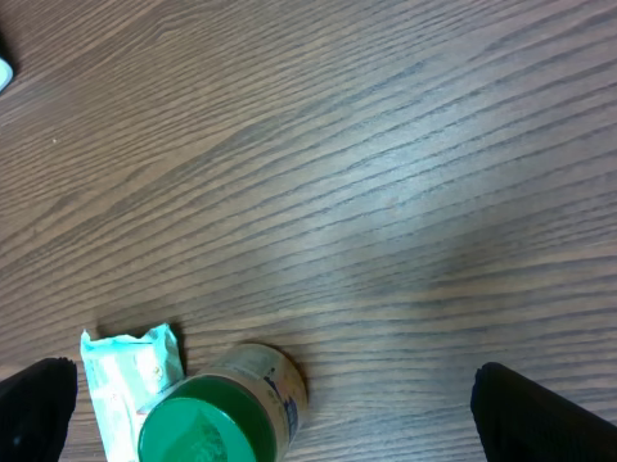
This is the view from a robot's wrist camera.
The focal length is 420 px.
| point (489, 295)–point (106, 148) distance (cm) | 27.0 |
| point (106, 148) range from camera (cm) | 29.4 |
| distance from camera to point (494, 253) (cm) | 23.1 |
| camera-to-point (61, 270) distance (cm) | 31.2 |
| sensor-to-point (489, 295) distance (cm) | 23.3 |
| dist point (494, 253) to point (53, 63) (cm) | 33.4 |
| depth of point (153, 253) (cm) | 28.8 |
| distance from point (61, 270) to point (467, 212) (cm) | 29.4 |
